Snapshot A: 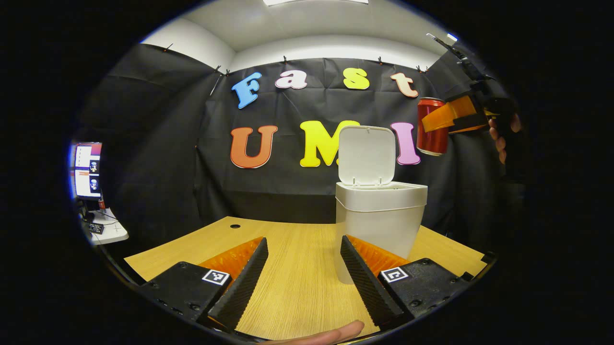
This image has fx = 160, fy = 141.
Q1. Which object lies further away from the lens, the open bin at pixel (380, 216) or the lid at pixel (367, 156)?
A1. lid

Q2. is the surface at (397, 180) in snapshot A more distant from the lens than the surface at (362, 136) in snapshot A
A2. yep

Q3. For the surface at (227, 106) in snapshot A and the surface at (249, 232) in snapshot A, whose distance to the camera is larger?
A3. surface at (227, 106) in snapshot A

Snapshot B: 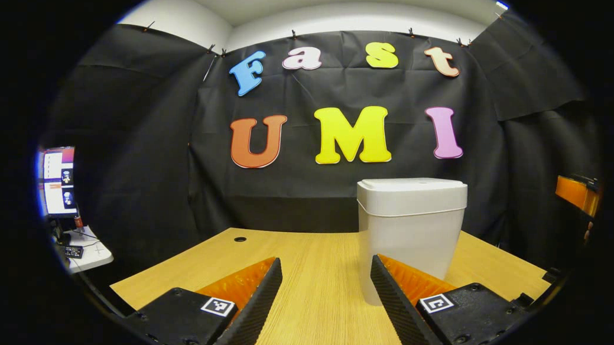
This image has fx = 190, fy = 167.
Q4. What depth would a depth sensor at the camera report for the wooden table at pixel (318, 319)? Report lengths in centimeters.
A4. 24.1

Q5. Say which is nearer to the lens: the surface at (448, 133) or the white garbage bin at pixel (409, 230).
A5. white garbage bin at pixel (409, 230)

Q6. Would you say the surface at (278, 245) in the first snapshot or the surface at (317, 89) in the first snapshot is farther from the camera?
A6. surface at (317, 89) in the first snapshot

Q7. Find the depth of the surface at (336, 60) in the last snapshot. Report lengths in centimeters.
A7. 88.0

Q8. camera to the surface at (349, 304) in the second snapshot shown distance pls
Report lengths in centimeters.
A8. 27.9

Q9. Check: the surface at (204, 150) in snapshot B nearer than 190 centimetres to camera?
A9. yep

